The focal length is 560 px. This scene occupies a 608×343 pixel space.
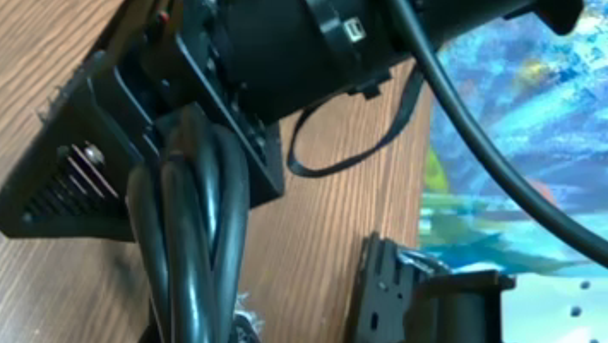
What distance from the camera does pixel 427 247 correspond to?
1215 millimetres

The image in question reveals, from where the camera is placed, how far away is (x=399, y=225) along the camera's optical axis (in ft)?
1.972

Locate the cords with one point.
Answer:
(184, 235)

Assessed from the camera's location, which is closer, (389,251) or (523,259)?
(389,251)

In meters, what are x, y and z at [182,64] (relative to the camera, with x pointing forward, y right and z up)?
(0.149, -0.034, 0.029)

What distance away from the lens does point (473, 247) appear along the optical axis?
1.183m

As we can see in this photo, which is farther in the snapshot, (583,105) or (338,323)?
(583,105)

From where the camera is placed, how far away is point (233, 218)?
8.6cm

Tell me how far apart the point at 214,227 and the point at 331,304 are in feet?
1.439

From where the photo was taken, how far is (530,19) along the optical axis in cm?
81.3

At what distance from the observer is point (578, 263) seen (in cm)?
114.8

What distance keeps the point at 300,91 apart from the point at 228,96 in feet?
0.085

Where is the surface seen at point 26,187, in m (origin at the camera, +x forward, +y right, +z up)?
(0.180, -0.095, -0.006)

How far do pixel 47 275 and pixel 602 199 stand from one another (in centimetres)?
92.6

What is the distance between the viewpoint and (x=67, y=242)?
1.348 ft

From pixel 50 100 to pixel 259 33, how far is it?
365 millimetres

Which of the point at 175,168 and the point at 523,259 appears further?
the point at 523,259

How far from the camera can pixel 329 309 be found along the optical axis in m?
0.503
